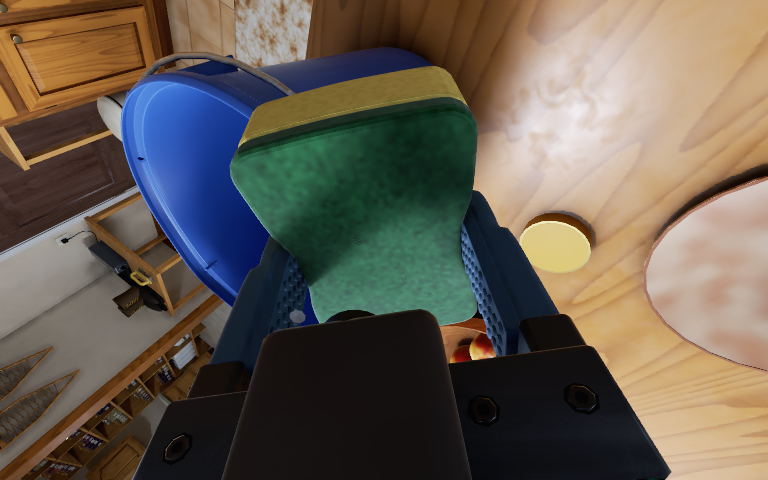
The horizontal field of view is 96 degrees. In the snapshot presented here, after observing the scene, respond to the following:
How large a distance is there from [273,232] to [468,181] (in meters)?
0.057

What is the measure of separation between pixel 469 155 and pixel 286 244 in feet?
0.193

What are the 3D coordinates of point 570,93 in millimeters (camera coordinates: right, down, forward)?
(181, -142, 336)

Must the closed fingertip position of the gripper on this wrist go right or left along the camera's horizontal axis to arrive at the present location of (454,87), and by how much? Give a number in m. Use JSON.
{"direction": "right", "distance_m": 0.020}

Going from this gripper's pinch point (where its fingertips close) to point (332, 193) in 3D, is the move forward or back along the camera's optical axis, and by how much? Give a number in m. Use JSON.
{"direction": "back", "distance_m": 0.034}

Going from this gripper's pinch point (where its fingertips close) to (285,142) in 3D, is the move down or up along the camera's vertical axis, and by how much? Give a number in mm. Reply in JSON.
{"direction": "up", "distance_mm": 18}

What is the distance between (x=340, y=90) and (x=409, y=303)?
0.078 meters

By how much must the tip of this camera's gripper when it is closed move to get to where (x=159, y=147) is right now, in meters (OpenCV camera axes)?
(-0.205, -0.080, 0.191)

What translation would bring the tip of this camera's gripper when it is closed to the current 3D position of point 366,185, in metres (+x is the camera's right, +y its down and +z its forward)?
(-0.003, -0.010, -0.035)

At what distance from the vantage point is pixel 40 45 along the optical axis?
1.235m

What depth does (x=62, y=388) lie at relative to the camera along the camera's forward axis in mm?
2460

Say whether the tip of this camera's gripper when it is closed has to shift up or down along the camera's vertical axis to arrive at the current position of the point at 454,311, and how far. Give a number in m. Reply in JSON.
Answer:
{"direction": "down", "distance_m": 0.034}

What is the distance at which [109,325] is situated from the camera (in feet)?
9.113

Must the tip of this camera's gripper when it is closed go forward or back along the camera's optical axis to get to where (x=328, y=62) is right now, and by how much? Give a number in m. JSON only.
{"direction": "forward", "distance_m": 0.169}

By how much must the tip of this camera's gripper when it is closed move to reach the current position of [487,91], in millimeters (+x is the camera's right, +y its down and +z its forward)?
(114, -155, 246)

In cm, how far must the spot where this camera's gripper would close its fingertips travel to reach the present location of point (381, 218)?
2.6

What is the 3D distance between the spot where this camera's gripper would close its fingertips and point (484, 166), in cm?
33.5

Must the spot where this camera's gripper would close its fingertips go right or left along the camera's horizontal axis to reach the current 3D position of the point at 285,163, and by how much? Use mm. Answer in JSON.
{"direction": "left", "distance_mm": 23}

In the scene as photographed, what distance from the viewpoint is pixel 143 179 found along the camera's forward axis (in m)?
0.333

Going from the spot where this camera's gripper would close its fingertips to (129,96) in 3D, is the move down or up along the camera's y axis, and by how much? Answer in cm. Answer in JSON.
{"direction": "up", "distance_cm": 9.5}
